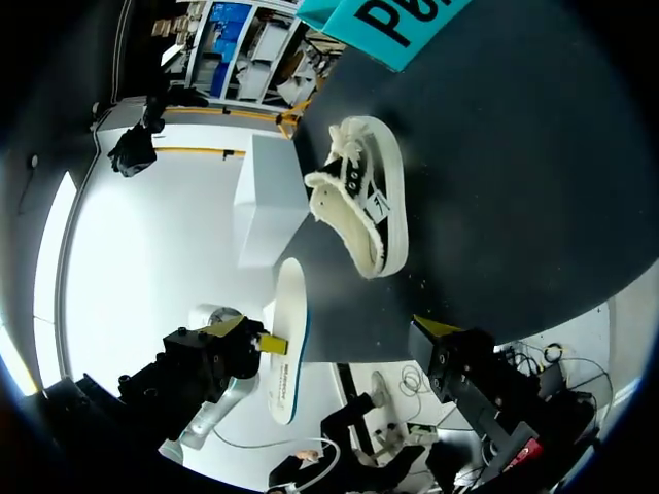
Q1. From the camera, how far is the insole at (292, 345)? No need to be exact.
A1. 26 cm

Q2. Checking: how far is the surface at (154, 277) from my camera right now? No need to be exact.
A2. 124 cm

Q3. What's the distance to the surface at (469, 214) from the camera position? No need to be exact.
A3. 21 cm

Q4. What's the distance to the surface at (149, 286) from the camera position? No need to be exact.
A4. 119 cm

Q5. Give me the depth of the surface at (332, 256). No need to be exact.
A5. 46 cm

Q6. Measure the insole at (292, 345) to the surface at (280, 109), straight line. No need to be exact.
A6. 254 cm

